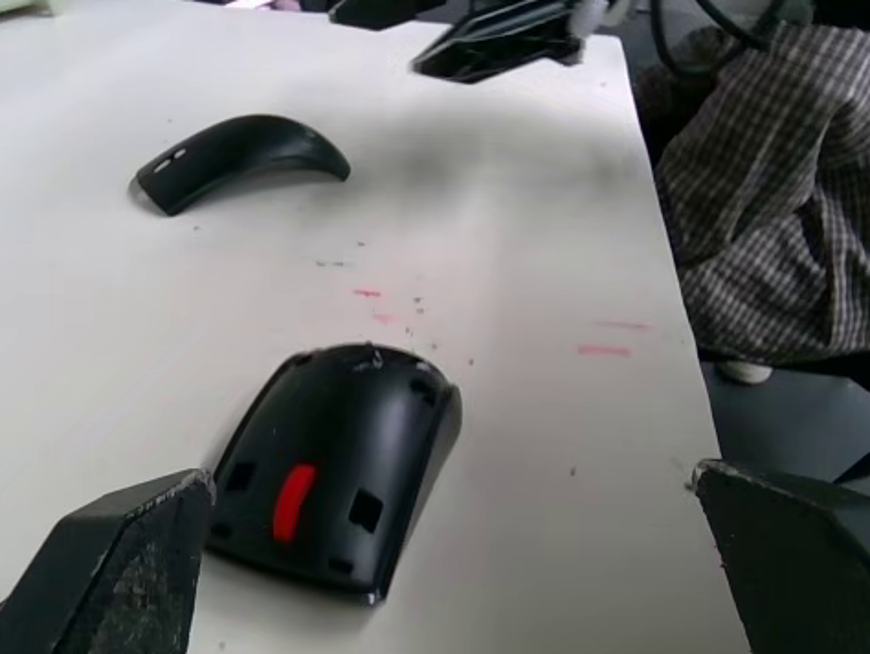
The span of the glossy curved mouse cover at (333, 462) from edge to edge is 6.1 cm.
